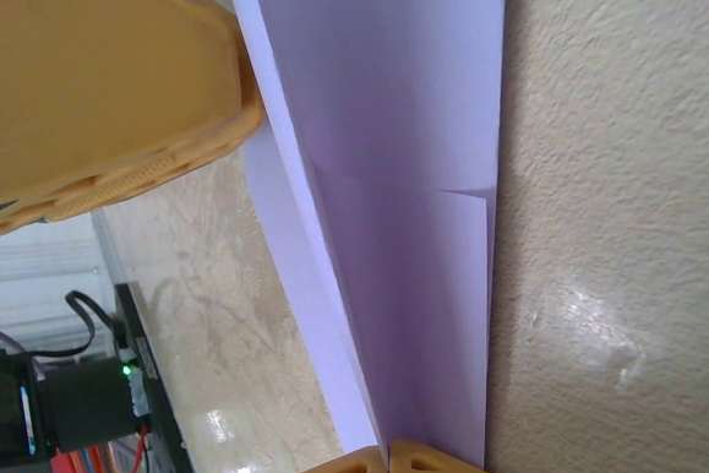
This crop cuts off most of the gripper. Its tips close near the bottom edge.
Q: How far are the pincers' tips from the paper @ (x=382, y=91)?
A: 3 in.
